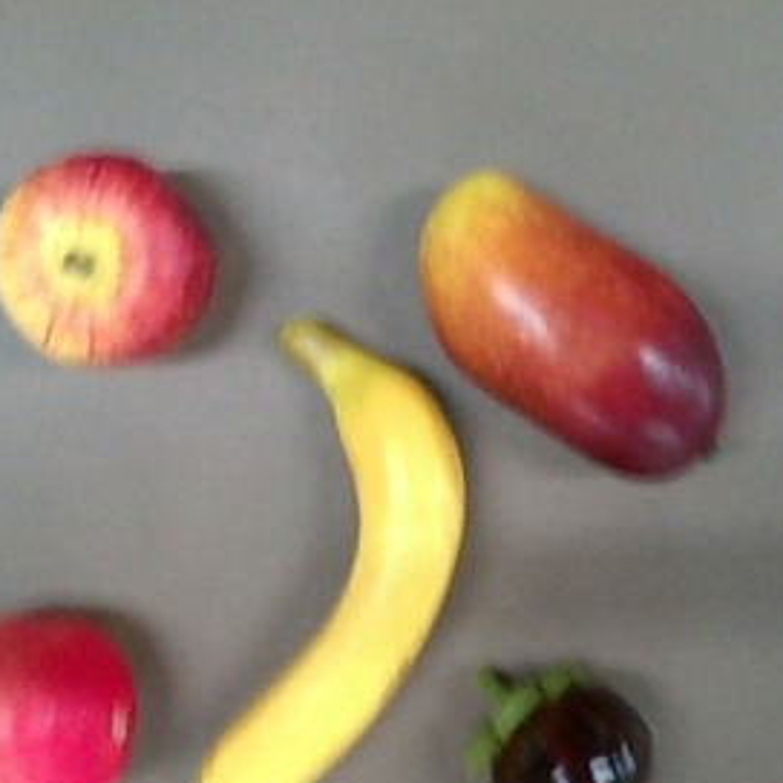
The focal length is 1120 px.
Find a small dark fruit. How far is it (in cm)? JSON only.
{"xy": [565, 747], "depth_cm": 38.4}
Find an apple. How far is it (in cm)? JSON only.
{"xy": [105, 257], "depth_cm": 34.8}
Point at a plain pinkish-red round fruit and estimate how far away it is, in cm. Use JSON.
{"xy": [27, 703], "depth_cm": 37.6}
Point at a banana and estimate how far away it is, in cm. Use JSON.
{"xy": [335, 689], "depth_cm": 39.8}
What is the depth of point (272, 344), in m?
0.41
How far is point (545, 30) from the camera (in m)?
0.39
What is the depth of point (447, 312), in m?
0.37
